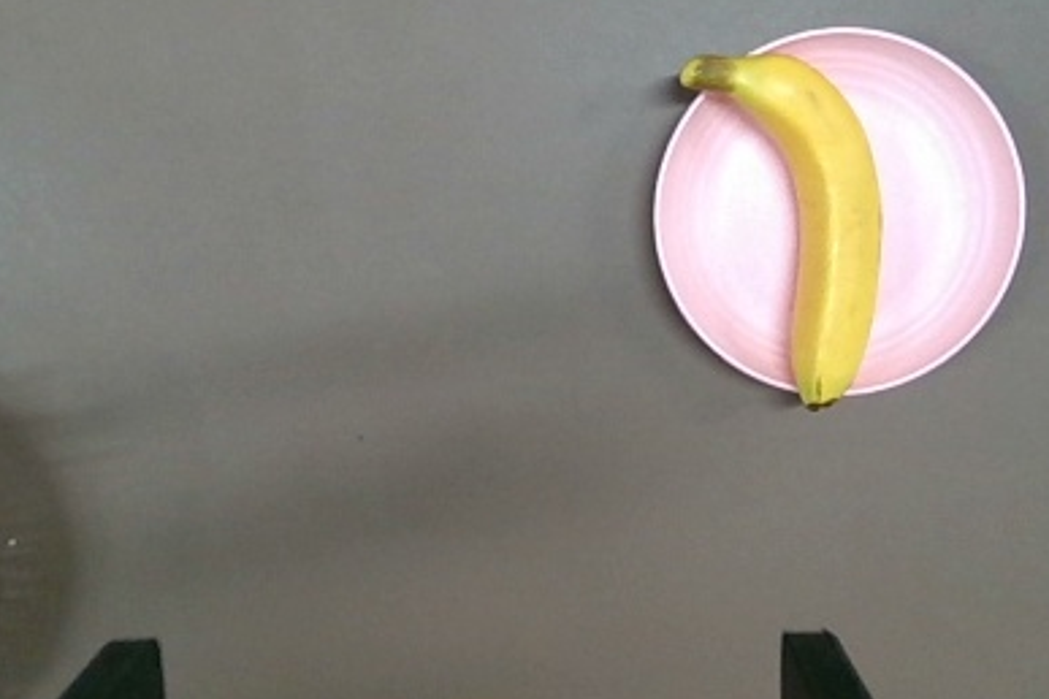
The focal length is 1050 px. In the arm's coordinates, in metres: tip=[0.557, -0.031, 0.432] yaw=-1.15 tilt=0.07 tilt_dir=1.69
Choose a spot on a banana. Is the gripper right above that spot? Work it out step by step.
Banana: at (782, 90)
Where the gripper would land: (569, 305)
Gap right in the picture ~ 0.111 m
Gap up in the picture ~ 0.116 m
Picture right, in the arm's axes = (cos(yaw), sin(yaw)) = (cos(-1.15), sin(-1.15)) = (0.408, -0.913)
Picture up, in the arm's axes = (-sin(yaw), cos(yaw)) = (0.913, 0.408)
Move = gap right * picture right + gap up * picture up = 0.111 * (0.408, -0.913) + 0.116 * (0.913, 0.408) = (0.151, -0.054) m
Goal = tip + move = (0.557, -0.031) + (0.151, -0.054) = (0.708, -0.085) m
Length of the move = sqrt(0.151**2 + (-0.054)**2) = 0.160 m
Lined up (within 0.02 m)? 0.160 >= 0.02, so no
